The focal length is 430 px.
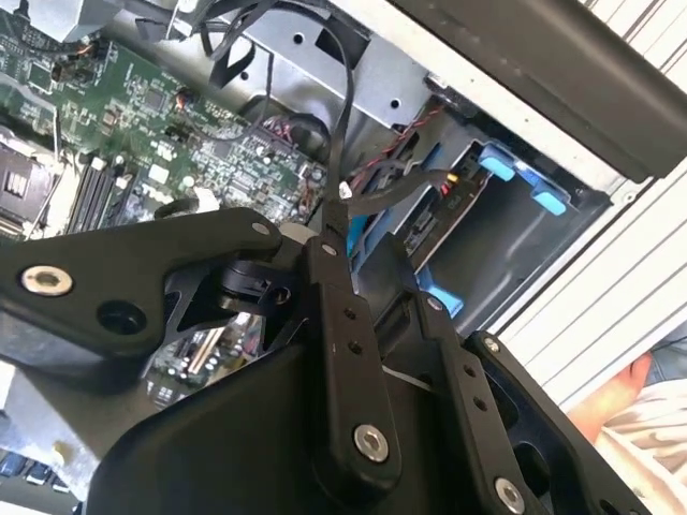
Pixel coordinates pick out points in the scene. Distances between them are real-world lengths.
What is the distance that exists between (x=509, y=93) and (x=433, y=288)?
0.333 ft

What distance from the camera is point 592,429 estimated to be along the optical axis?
60.2cm

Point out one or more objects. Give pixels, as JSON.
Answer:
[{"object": "black wire", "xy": [346, 107]}]

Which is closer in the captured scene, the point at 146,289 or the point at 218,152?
the point at 146,289

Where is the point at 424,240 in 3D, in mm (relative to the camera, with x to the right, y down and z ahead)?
(42, -8, 216)

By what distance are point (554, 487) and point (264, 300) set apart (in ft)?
0.247

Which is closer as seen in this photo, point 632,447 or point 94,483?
point 94,483

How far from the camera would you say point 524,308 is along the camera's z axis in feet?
0.710

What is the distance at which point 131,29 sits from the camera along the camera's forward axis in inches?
11.53

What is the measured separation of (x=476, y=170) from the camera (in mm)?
197

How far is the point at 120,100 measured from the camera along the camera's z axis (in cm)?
30.8

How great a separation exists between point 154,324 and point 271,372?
2.2cm

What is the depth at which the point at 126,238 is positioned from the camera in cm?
8.2

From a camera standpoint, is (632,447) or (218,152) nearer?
(218,152)

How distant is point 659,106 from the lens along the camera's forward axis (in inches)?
6.56

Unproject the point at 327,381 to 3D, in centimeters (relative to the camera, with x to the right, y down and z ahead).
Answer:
(-0.3, 2.1, 7.2)

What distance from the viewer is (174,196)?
1.130ft

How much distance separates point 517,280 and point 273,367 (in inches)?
7.17
